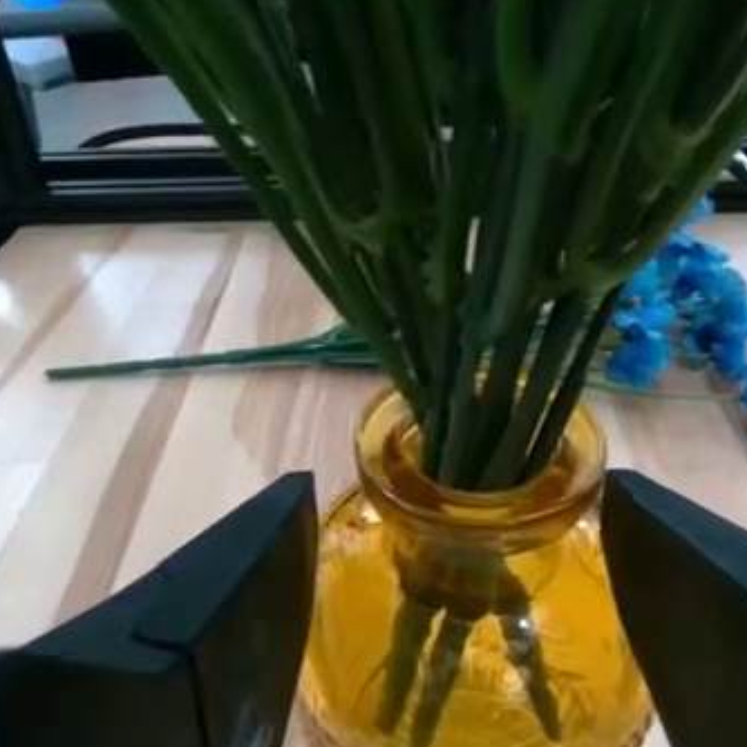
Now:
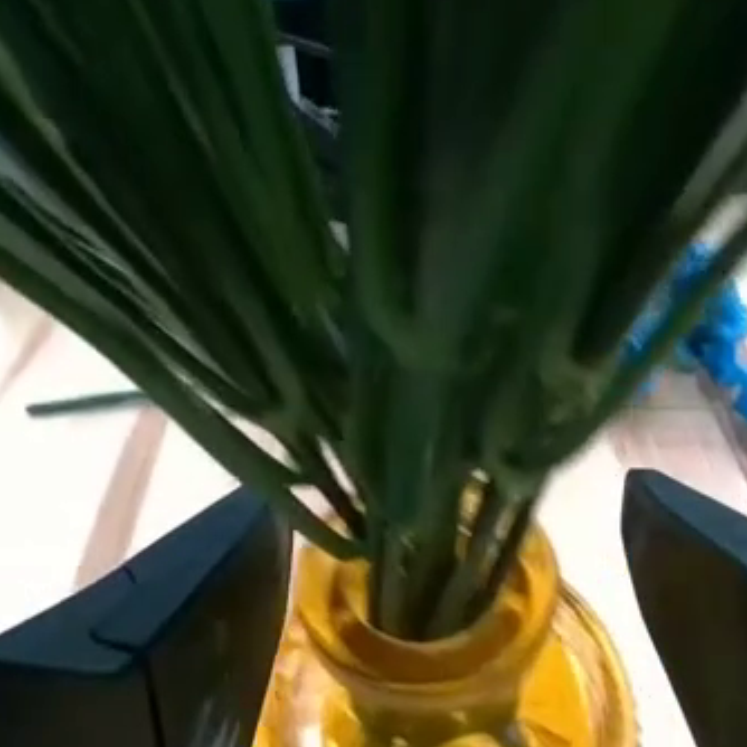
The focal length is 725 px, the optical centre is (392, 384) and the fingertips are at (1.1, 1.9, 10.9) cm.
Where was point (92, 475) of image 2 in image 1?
[105, 447]
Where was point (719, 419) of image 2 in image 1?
[725, 409]
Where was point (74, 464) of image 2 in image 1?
[89, 427]
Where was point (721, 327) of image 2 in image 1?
[729, 326]
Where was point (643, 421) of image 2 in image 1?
[652, 408]
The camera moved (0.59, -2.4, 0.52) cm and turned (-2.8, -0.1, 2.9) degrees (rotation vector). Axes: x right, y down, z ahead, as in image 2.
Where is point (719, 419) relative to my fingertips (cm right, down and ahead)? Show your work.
Same point in image 1: (725, 409)
Lens distortion: small
Without the rotation = (725, 409) rotated by (2.8, 0.1, -2.9) degrees = (727, 357)
Parallax in y = 357 − 419 = -62 px
Pixels from centre = 357 − 384 = -27 px
Depth = (focal length × move down − pixels from centre × move ahead) ÷ parallax = (725 × (-2.4) − (-27) × 0.52) ÷ (-62) = (-1740 − (-14.04)) ÷ (-62) = -1725.96 ÷ (-62) = 27.8 cm
Right of the camera = (x − centre x) × depth ÷ focal length = (719 − 392) × 27.8 ÷ 725 = 12.5 cm
Down from the camera = (y − centre y) × depth ÷ focal length = (419 − 384) × 27.8 ÷ 725 = 1.3 cm
From the fingertips = (right, down, depth) − fingertips = (12.5, 1.3, 27.8) − (1.1, 1.9, 10.9) = (11.4, -0.6, 16.9) cm
Between the fingers? no
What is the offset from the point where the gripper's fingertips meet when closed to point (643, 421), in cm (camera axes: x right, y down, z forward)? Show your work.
Same point in image 1: (652, 408)
Lens distortion: small
Without the rotation = (652, 408) rotated by (2.8, 0.1, -2.9) degrees = (653, 359)
Parallax in y = 359 − 421 = -62 px
Pixels from centre = 359 − 384 = -25 px
Depth = (focal length × move down − pixels from centre × move ahead) ÷ parallax = (725 × (-2.4) − (-25) × 0.52) ÷ (-62) = (-1740 − (-13)) ÷ (-62) = -1727 ÷ (-62) = 27.9 cm
Right of the camera = (x − centre x) × depth ÷ focal length = (643 − 392) × 27.9 ÷ 725 = 9.7 cm
Down from the camera = (y − centre y) × depth ÷ focal length = (421 − 384) × 27.9 ÷ 725 = 1.4 cm
From the fingertips = (right, down, depth) − fingertips = (9.7, 1.4, 27.9) − (1.1, 1.9, 10.9) = (8.6, -0.5, 17.0) cm
Between the fingers? no
